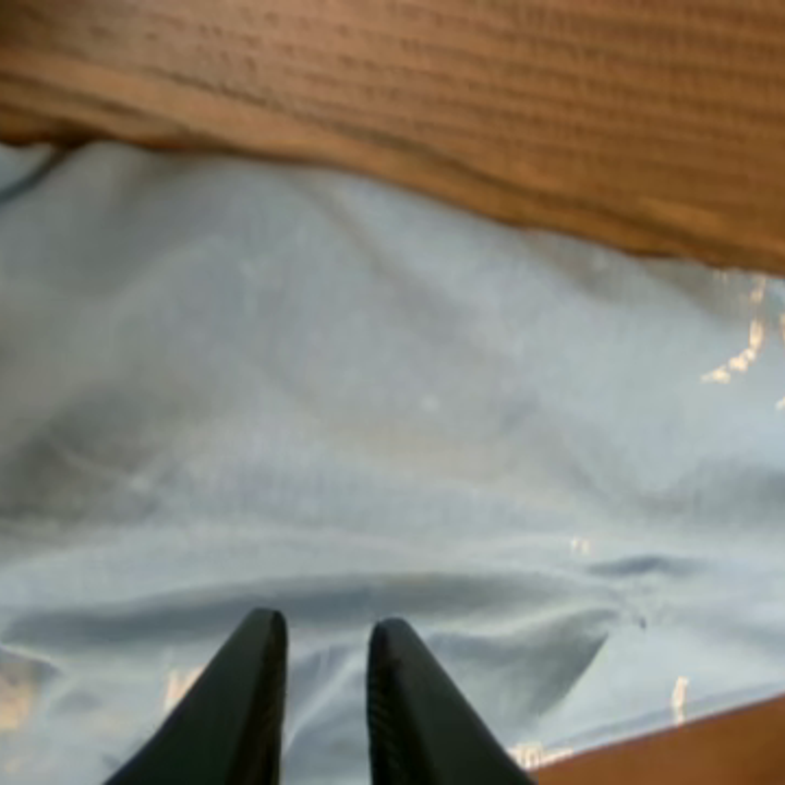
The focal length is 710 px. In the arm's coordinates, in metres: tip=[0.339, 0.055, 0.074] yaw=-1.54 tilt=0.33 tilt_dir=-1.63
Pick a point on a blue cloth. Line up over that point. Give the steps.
Blue cloth: at (162, 391)
Spot straight below the gripper: (213, 377)
Offset right in the picture ~ -0.012 m
Offset up in the picture ~ -0.003 m
Picture right, in the arm's axes = (cos(yaw), sin(yaw)) = (cos(-1.54), sin(-1.54)) = (0.031, -1.000)
Picture up, in the arm's axes = (-sin(yaw), cos(yaw)) = (1.000, 0.031)
Move = offset right * picture right + offset up * picture up = -0.012 * (0.031, -1.000) + (-0.003) * (1.000, 0.031) = (-0.003, 0.012) m
New position = tip + move = (0.339, 0.055) + (-0.003, 0.012) = (0.336, 0.067) m
Length of the move = sqrt((-0.003)**2 + 0.012**2) = 0.012 m
Lined up already (within 0.02 m)? 0.012 < 0.02, so yes
